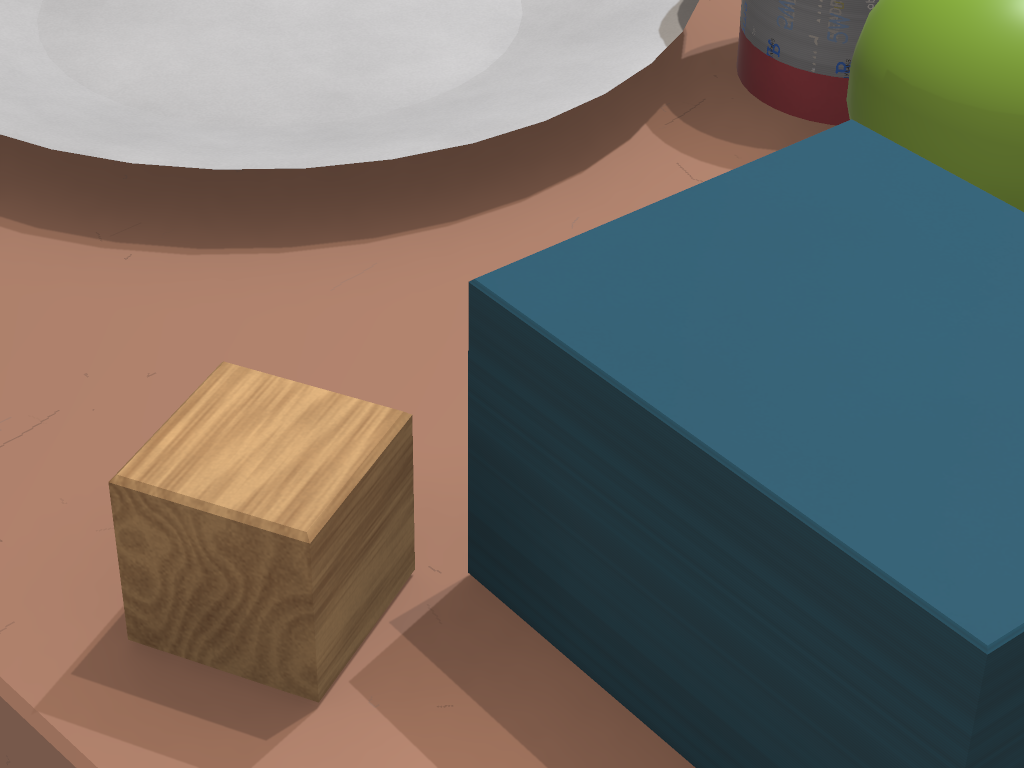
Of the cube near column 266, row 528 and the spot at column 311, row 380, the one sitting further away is the spot at column 311, row 380.
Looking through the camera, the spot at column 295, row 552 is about 15.3in away.
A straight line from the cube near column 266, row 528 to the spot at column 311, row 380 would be 4.4in long.
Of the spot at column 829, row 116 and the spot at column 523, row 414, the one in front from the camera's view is the spot at column 523, row 414.
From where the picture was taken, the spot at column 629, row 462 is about 14.8in away.
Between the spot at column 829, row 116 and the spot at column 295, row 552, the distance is 10.4in.
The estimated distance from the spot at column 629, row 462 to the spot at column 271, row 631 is 3.1in.
